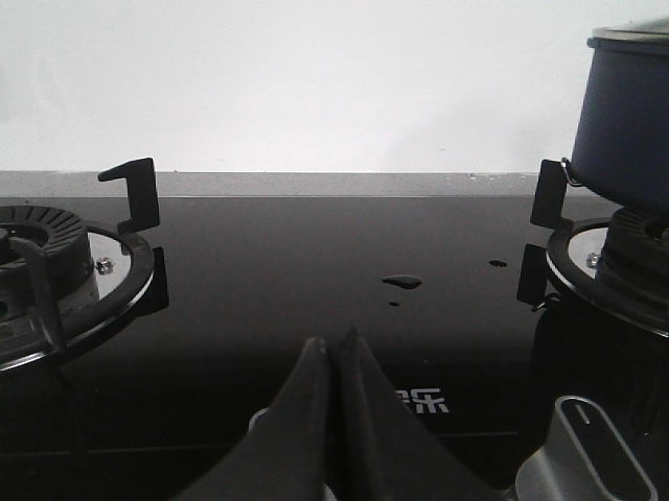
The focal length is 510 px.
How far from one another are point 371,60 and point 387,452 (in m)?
0.493

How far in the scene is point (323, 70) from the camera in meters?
0.521

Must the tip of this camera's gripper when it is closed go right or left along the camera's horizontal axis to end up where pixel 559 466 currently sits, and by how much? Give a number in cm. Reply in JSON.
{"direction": "right", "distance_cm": 7.5}

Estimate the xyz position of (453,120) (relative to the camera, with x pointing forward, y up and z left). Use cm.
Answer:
(55.0, 11.7, -12.6)

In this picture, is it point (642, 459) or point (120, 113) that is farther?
point (120, 113)

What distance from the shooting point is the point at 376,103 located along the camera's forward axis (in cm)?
53.8

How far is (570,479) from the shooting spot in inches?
6.49

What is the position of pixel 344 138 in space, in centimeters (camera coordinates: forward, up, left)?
(55.0, 9.8, -1.0)

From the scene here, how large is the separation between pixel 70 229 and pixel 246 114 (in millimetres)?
258

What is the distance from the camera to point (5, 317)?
0.262 metres

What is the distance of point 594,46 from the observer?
30.1cm

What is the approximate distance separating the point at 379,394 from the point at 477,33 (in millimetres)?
503

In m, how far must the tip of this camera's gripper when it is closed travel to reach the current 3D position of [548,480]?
0.109

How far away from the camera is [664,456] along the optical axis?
20.5cm

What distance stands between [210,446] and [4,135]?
466mm

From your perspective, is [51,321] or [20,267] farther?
[20,267]

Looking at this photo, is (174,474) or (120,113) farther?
(120,113)

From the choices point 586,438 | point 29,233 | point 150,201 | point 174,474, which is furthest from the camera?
point 150,201

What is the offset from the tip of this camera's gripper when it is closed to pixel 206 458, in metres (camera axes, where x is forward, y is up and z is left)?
(0.085, -0.056, 0.049)

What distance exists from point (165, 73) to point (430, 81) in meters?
0.266

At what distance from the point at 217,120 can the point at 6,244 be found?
280 millimetres

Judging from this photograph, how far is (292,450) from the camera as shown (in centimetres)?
7.1

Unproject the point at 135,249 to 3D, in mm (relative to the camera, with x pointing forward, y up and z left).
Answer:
(343, -13, 132)

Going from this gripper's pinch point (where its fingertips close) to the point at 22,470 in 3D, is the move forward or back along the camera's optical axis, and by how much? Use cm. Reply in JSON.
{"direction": "forward", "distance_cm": 7.8}

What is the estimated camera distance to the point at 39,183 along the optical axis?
0.509m

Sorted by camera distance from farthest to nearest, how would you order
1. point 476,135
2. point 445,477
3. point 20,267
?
1. point 476,135
2. point 20,267
3. point 445,477

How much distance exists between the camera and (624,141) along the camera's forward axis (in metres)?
0.277
